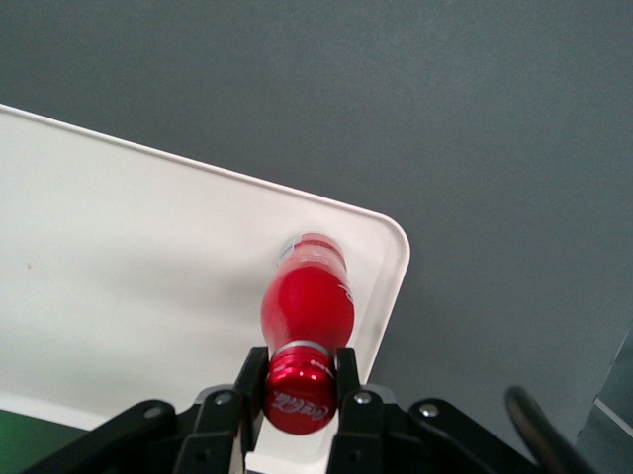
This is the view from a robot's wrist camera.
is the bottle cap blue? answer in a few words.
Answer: no, the cap is red
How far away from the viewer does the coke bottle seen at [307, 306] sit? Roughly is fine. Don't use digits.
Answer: one hundred seventy-five millimetres
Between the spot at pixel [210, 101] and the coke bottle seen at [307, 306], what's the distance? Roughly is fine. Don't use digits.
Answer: one hundred ninety-six millimetres
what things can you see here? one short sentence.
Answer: there's a red bottle, a white tray, a grey surface and a black gripper.
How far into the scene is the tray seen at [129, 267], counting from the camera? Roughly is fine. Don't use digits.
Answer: three hundred fifteen millimetres
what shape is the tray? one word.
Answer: rectangular
